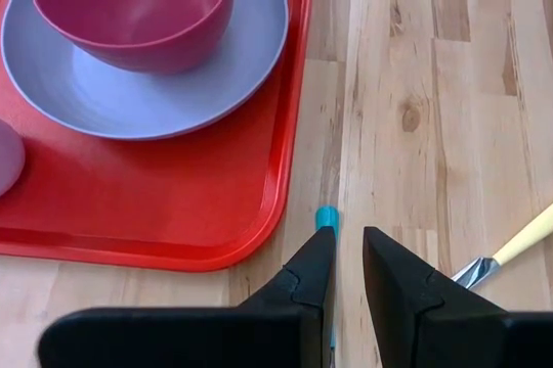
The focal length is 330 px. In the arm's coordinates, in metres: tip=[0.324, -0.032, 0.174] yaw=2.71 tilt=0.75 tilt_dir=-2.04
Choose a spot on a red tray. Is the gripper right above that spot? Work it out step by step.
Red tray: pixel (169, 204)
Where the gripper would land: (328, 294)
Offset right in the image ≈ -0.136 m
Offset up in the image ≈ 0.073 m
Image right, in the arm's axes = (cos(yaw), sin(yaw)) = (cos(2.71), sin(2.71)) = (-0.908, 0.418)
Image up, in the arm's axes = (-sin(yaw), cos(yaw)) = (-0.418, -0.908)
Move = offset right × image right + offset up × image up = -0.136 × (-0.908, 0.418) + 0.073 × (-0.418, -0.908) = (0.093, -0.123) m
Target = tip + move = (0.324, -0.032) + (0.093, -0.123) = (0.417, -0.155) m
Length of the move = √(0.093² + (-0.123)²) = 0.154 m
Lined up (within 0.02 m)? 0.154 ≥ 0.02, so no
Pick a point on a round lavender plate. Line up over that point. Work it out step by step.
Round lavender plate: pixel (114, 103)
Where the gripper would land: (328, 294)
Offset right in the image ≈ -0.197 m
Offset up in the image ≈ 0.166 m
Image right, in the arm's axes = (cos(yaw), sin(yaw)) = (cos(2.71), sin(2.71)) = (-0.908, 0.418)
Image up, in the arm's axes = (-sin(yaw), cos(yaw)) = (-0.418, -0.908)
Move = offset right × image right + offset up × image up = -0.197 × (-0.908, 0.418) + 0.166 × (-0.418, -0.908) = (0.109, -0.233) m
Target = tip + move = (0.324, -0.032) + (0.109, -0.233) = (0.433, -0.265) m
Length of the move = √(0.109² + (-0.233)²) = 0.257 m
Lined up already (within 0.02 m)? 0.257 ≥ 0.02, so no
